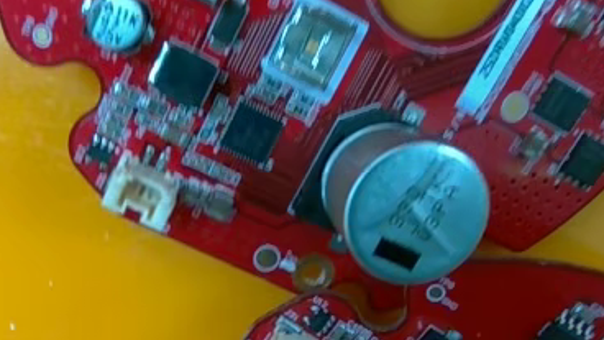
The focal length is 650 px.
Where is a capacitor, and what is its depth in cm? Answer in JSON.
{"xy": [396, 202], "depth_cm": 6.9}
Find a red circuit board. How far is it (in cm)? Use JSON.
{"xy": [498, 319], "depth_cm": 9.0}
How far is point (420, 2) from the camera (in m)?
0.081
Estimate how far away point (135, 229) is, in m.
0.094
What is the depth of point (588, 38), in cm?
8.0
